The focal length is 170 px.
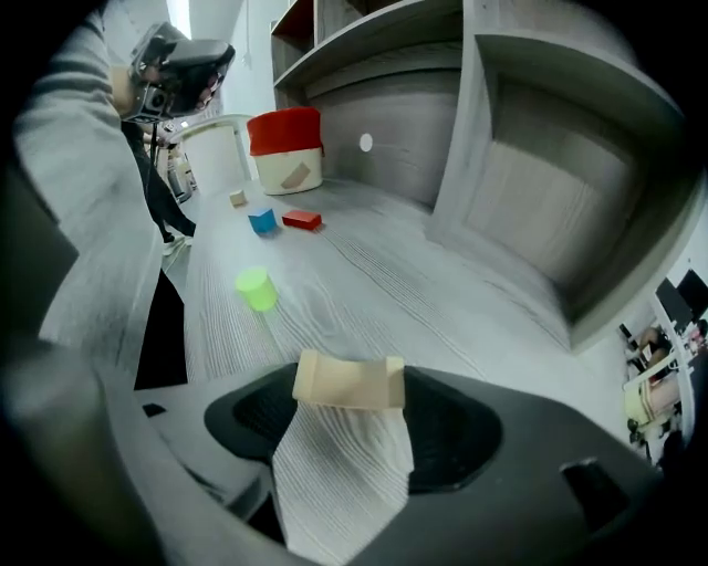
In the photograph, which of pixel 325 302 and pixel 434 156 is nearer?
pixel 325 302

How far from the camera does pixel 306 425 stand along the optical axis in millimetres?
96

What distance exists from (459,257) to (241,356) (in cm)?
27.1

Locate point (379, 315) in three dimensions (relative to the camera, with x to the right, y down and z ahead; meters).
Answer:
(0.023, 0.031, 0.146)

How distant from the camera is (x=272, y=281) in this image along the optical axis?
0.17 metres

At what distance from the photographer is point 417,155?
28.8cm

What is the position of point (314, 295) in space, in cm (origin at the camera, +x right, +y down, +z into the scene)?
(-3.9, 1.5, 16.1)

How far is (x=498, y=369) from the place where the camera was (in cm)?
10.3

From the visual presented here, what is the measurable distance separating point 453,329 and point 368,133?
1.567 feet

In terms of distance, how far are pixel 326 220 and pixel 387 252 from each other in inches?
4.98

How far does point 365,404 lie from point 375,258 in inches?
6.13

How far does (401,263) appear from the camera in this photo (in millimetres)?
194

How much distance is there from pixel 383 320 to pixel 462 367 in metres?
0.08

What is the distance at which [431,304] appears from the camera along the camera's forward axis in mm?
154

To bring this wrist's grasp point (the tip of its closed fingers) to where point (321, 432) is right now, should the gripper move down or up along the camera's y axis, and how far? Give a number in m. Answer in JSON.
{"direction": "down", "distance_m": 0.064}

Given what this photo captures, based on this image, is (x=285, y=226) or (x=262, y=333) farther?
(x=285, y=226)

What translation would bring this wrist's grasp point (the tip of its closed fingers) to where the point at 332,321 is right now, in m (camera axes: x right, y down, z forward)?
(-0.012, -0.018, 0.035)

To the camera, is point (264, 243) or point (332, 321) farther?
point (264, 243)

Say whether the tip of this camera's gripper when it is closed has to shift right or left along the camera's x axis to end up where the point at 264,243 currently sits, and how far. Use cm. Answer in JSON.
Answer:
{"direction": "left", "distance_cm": 12.4}

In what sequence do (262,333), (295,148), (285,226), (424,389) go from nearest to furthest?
(424,389) < (262,333) < (285,226) < (295,148)

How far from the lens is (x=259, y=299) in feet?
0.46

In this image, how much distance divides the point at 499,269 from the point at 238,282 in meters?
0.31

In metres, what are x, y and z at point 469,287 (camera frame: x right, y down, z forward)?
(0.131, 0.008, 0.167)

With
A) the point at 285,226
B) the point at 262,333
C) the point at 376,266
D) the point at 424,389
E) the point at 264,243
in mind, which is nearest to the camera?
the point at 424,389

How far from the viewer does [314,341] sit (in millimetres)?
129

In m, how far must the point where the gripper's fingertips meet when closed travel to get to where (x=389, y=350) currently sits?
0.04

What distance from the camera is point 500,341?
0.12m
